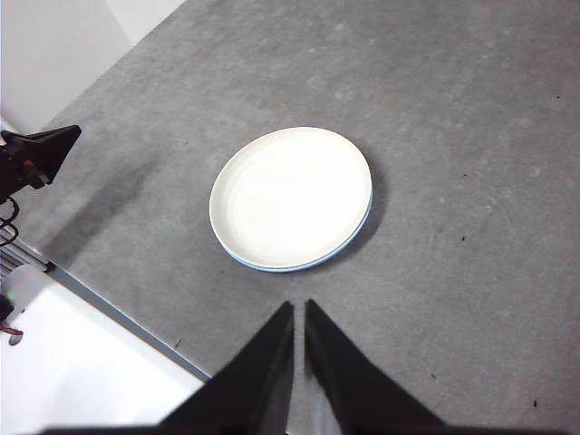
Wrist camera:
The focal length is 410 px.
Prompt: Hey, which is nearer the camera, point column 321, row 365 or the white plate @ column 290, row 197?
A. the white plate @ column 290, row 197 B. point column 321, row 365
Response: B

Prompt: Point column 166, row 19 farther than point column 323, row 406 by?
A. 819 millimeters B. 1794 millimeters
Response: A

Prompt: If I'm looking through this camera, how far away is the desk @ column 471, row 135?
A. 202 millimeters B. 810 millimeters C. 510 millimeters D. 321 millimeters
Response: C

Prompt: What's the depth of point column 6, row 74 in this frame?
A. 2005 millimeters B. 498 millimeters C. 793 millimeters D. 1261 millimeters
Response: D

